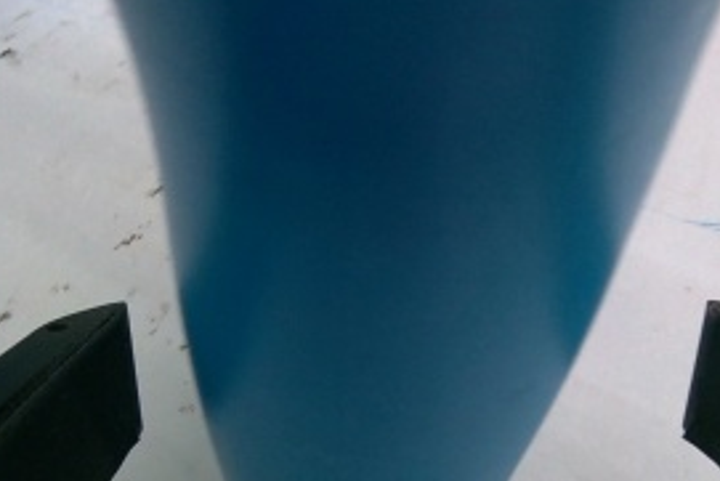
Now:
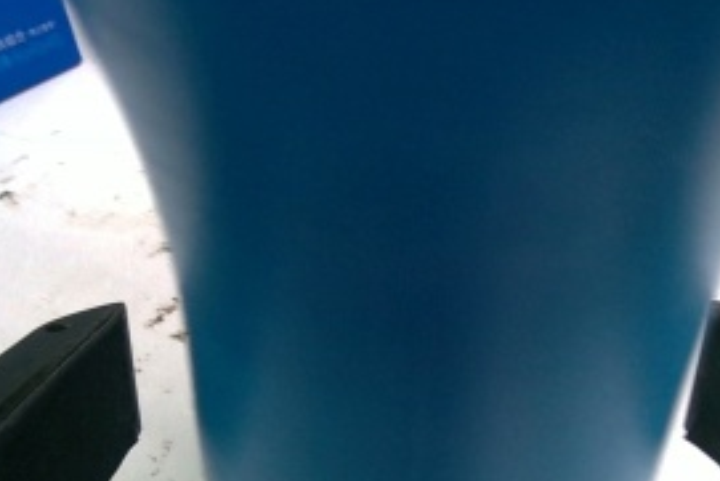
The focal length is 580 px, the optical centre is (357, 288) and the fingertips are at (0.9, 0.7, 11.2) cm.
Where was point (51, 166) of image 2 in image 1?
[54, 25]
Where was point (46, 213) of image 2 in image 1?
[50, 75]
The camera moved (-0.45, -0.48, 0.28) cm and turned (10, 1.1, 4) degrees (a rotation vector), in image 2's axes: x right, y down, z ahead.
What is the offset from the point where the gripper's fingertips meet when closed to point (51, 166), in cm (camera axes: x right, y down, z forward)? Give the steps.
Match in image 1: (54, 25)
Lens distortion: small
Without the rotation = (54, 25) rotated by (-10, -1.1, -4) degrees = (44, 158)
Parallax in y = 158 - 166 = -8 px, too small to triangulate
Estimated depth ≈ 26.9 cm
Right of the camera = (x - centre x) · depth / focal length = (51 - 357) · 26.9 / 580 = -14.2 cm
Down from the camera = (y - centre y) · depth / focal length = (166 - 288) · 26.9 / 580 = -5.7 cm
Offset = (right, down, depth) - fingertips = (-14.2, -5.7, 26.9) - (0.9, 0.7, 11.2) = (-15.1, -6.4, 15.7) cm
If I closed now, would that point be between the fingertips? no
